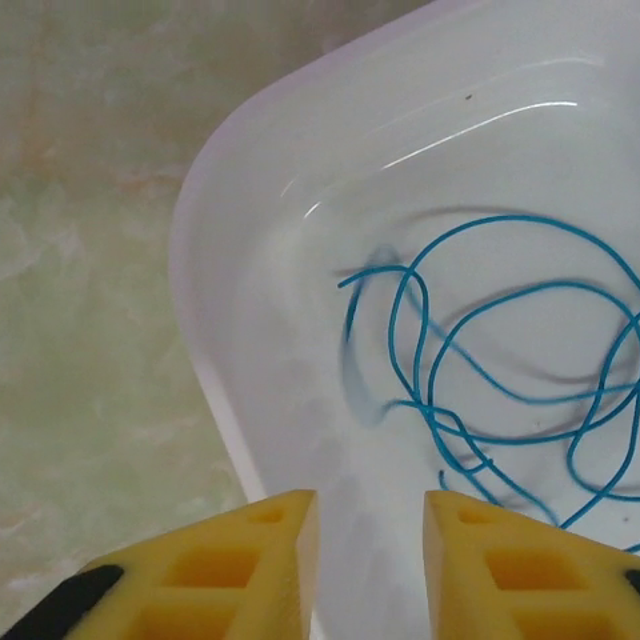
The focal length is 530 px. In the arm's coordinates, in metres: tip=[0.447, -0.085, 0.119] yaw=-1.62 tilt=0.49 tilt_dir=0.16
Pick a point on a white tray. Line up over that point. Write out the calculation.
White tray: pixel (626, 119)
Spot straight below the gripper: (400, 394)
Gap right in the image ≈ 0.073 m
Gap up in the image ≈ 0.093 m
Image right, in the arm's axes = (cos(yaw), sin(yaw)) = (cos(-1.62), sin(-1.62)) = (-0.049, -0.999)
Image up, in the arm's axes = (-sin(yaw), cos(yaw)) = (0.999, -0.049)
Move = gap right · image right + gap up · image up = 0.073 · (-0.049, -0.999) + 0.093 · (0.999, -0.049) = (0.089, -0.077) m
Target = tip + move = (0.447, -0.085) + (0.089, -0.077) = (0.536, -0.162) m
Distance to move = √(0.089² + (-0.077)²) = 0.118 m
Lined up before the move (within 0.02 m)? 0.118 ≥ 0.02, so no
